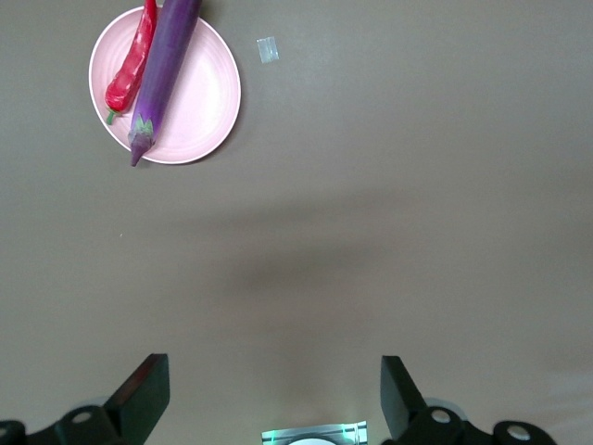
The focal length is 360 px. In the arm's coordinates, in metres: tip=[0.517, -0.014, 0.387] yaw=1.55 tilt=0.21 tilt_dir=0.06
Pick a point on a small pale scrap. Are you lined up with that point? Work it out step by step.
Small pale scrap: at (266, 49)
Spot straight below the gripper: (287, 191)
Gap right in the picture ≈ -0.023 m
Gap up in the picture ≈ 0.198 m
Picture right, in the arm's axes = (cos(yaw), sin(yaw)) = (cos(1.55), sin(1.55)) = (0.021, 1.000)
Picture up, in the arm's axes = (-sin(yaw), cos(yaw)) = (-1.000, 0.021)
Move = gap right × picture right + gap up × picture up = -0.023 × (0.021, 1.000) + 0.198 × (-1.000, 0.021) = (-0.198, -0.019) m
Goal = tip + move = (0.517, -0.014) + (-0.198, -0.019) = (0.319, -0.033) m
Distance to move = √((-0.198)² + (-0.019)²) = 0.199 m
Lined up (within 0.02 m)? 0.199 ≥ 0.02, so no
